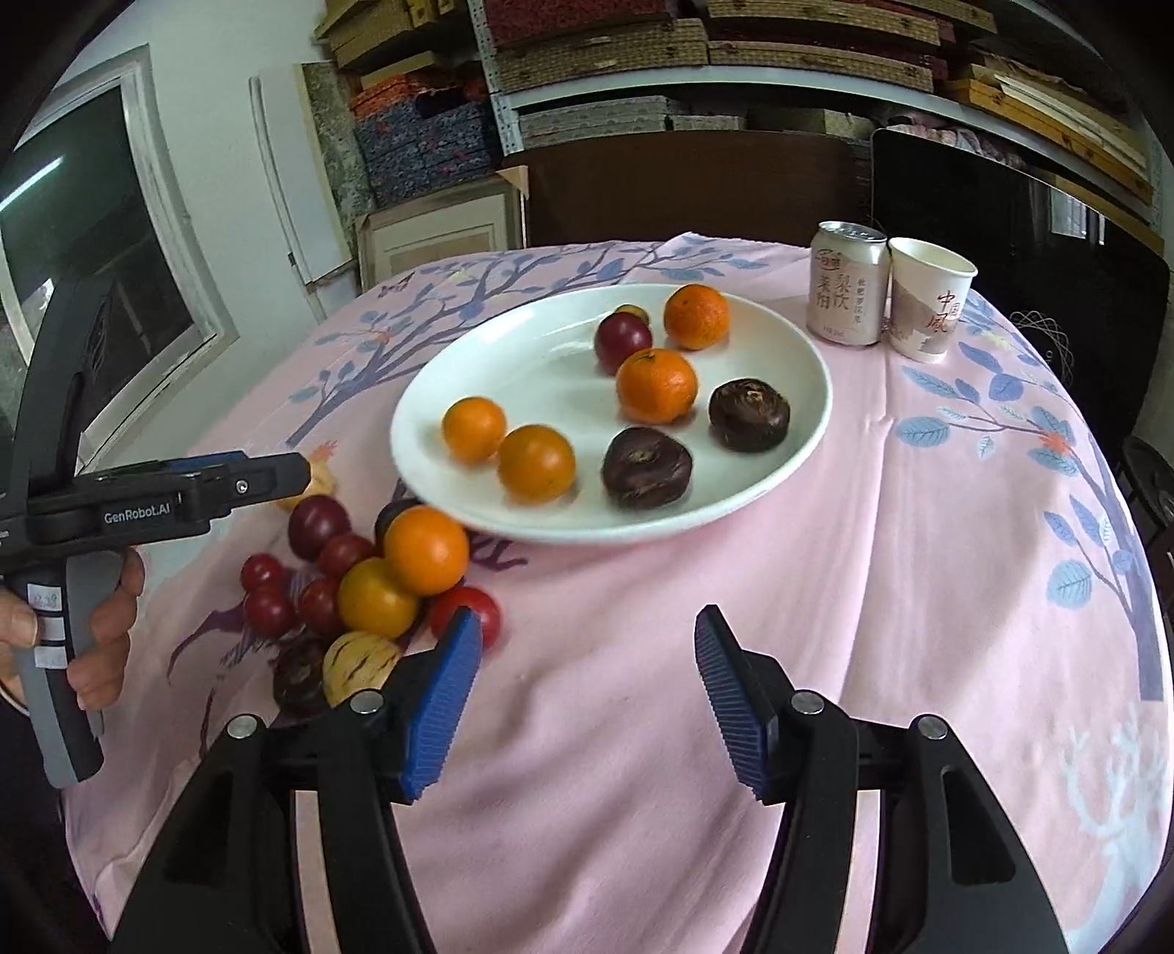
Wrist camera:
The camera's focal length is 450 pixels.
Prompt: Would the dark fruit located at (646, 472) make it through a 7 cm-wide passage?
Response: yes

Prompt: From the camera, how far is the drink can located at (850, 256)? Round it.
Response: ~24 cm

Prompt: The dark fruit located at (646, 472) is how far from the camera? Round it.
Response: ~19 cm

